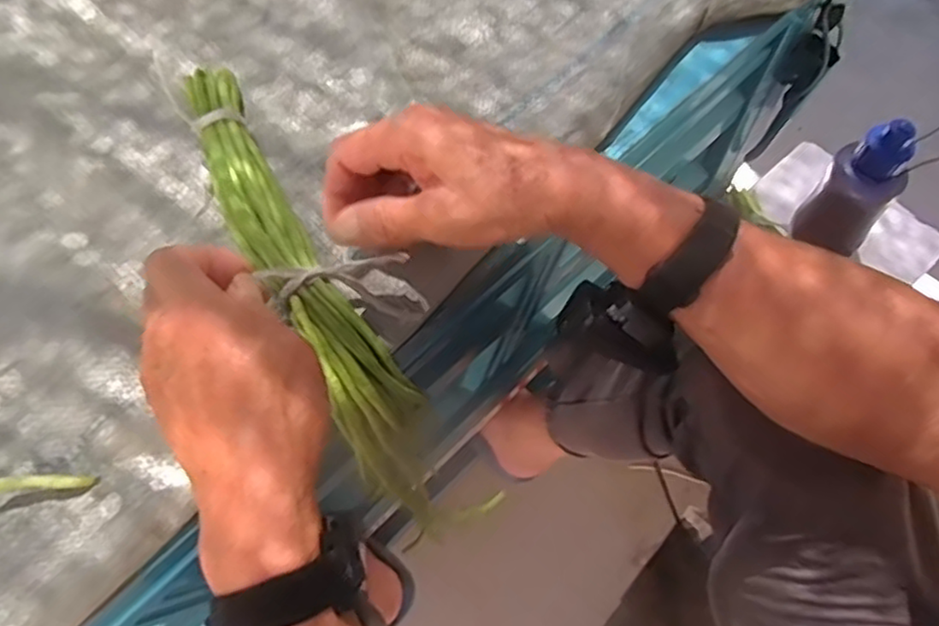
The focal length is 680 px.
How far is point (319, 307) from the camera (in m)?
0.398
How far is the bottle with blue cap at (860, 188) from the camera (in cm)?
85.7
